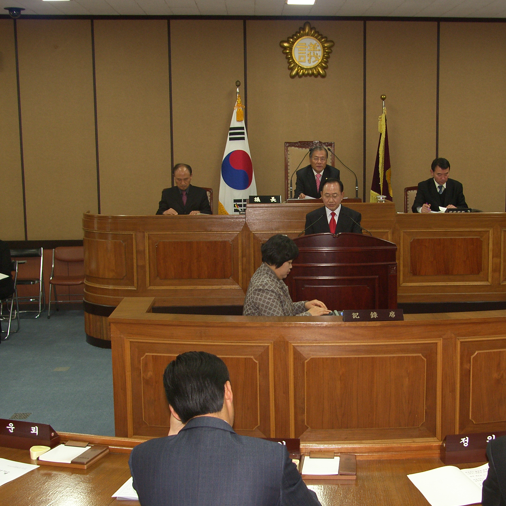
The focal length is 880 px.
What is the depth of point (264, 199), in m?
8.175
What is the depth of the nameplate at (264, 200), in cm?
821.5
